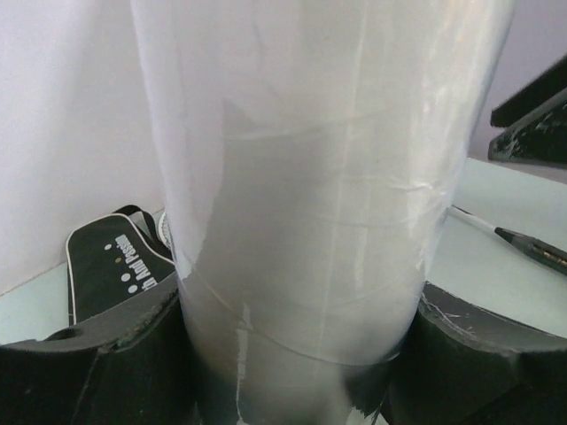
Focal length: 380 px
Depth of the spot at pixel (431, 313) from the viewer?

Somewhere near 8.7 cm.

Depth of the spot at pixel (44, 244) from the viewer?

Somewhere near 60.7 cm.

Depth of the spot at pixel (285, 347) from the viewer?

Somewhere near 7.3 cm.

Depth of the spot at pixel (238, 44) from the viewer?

Somewhere near 4.9 cm.

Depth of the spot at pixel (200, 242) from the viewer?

Somewhere near 6.8 cm.

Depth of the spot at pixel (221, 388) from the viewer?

Somewhere near 9.0 cm.

